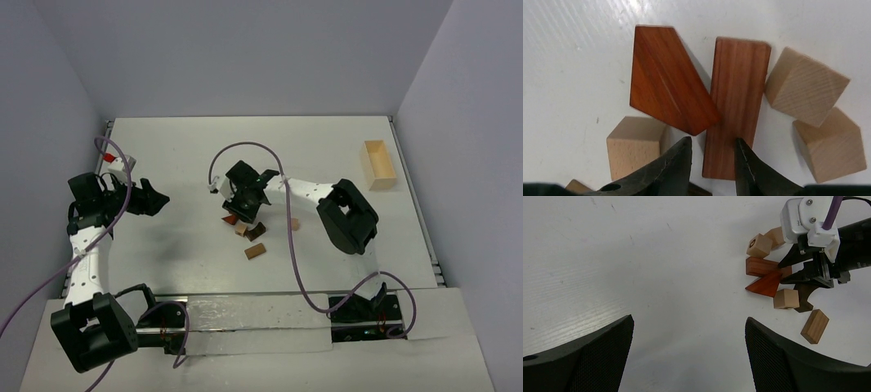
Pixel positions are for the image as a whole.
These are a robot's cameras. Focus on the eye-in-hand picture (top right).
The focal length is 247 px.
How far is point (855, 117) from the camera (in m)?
0.16
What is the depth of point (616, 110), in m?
0.16
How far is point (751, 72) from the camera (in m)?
0.13
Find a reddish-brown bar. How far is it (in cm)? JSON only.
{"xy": [735, 107], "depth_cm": 14.0}
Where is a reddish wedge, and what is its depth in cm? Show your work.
Position in the image: (669, 88)
Endpoints: (634, 33), (687, 132)
Size in the image = sqrt((687 - 634)^2 + (132 - 33)^2) = 112 px
Actual size: about 5.4 cm
Distance from the camera = focal length * actual size / size in the image = 247 * 5.4 / 112 = 11.9 cm
